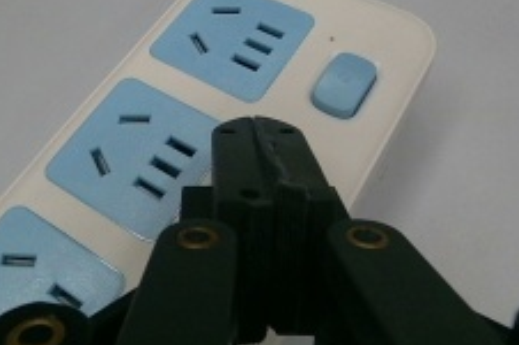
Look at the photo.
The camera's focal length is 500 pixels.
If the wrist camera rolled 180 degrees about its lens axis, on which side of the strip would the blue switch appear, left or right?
left
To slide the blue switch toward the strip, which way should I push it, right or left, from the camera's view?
left
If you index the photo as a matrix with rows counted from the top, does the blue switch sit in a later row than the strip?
no
